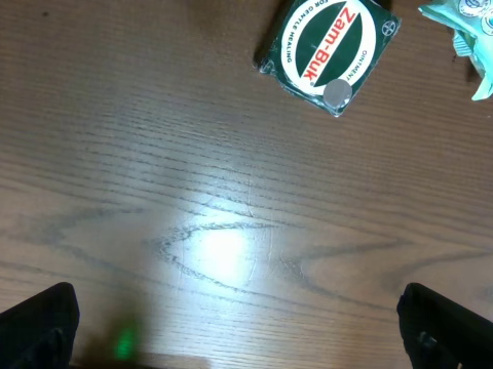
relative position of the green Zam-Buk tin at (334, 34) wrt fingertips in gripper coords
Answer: In the end effector's own frame, reaching the green Zam-Buk tin takes a move of 0.056 meters to the right, 0.066 meters up and 0.135 meters forward.
